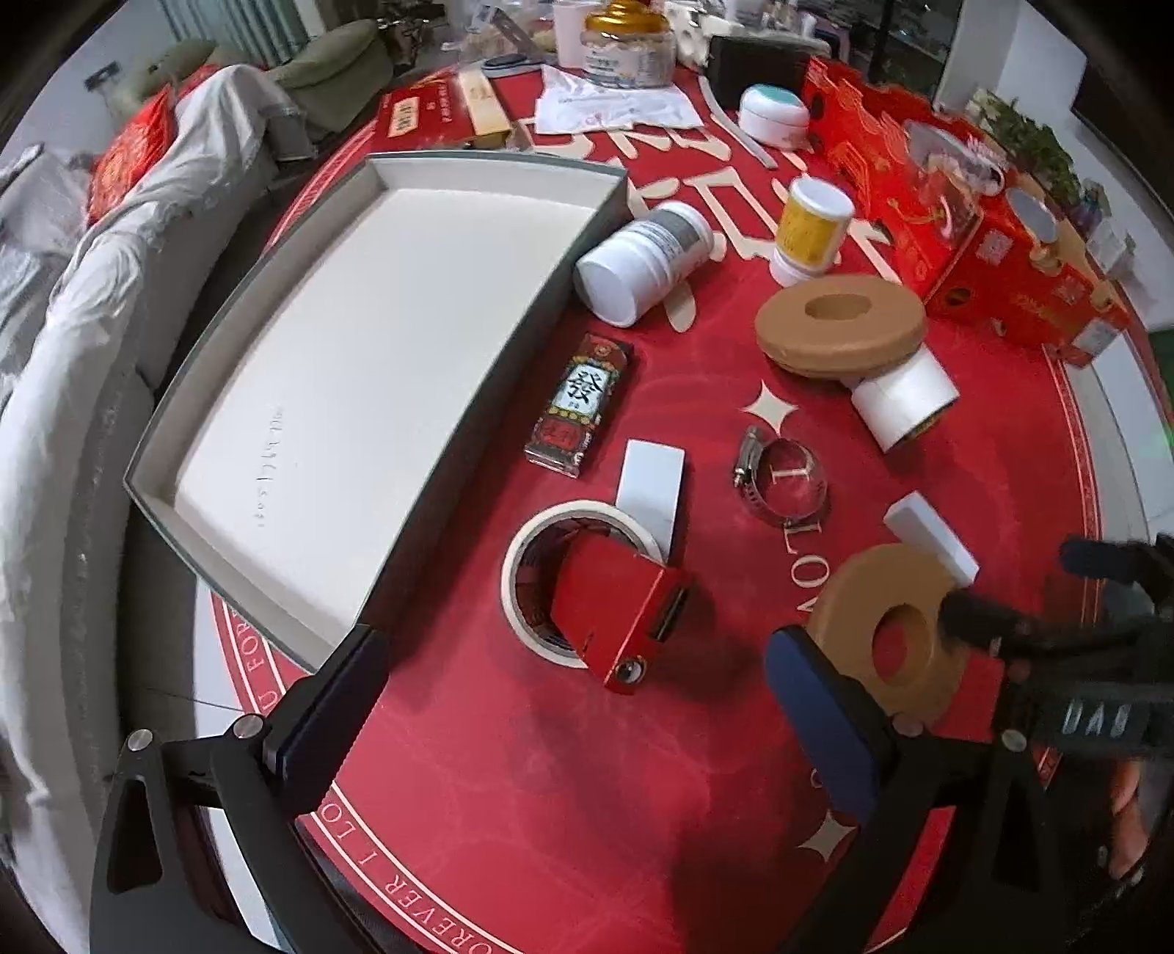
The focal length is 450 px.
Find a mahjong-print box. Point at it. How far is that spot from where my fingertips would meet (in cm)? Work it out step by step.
Where the fingertips would meet: at (575, 618), depth ≈ 13.1 cm
Mahjong-print box: at (580, 404), depth ≈ 18.4 cm
Forward = object depth - fingertip depth = 18.4 - 13.1 = 5.3 cm
Right of the fingertips ≈ 0.2 cm
Down from the fingertips ≈ -7.5 cm
Distance = √(forward² + right² + down²) = √(5.3² + 0.2² + (-7.5)²) = 9.2 cm
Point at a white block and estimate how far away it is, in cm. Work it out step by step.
Position in the image: (654, 485)
Opposite edges: (616, 494), (679, 504)
Apparent size = √((679 - 616)² + (504 - 494)²) = 64 px
Actual size ≈ 2.5 cm
Depth = focal length · actual size / apparent size = 450 · 2.5 / 64 = 17.6 cm
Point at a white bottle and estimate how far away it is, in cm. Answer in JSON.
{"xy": [646, 257], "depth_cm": 17.9}
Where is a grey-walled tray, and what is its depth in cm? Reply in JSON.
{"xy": [367, 331], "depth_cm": 21.6}
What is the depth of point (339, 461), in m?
0.191
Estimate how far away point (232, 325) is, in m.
0.214
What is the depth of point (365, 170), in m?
0.245
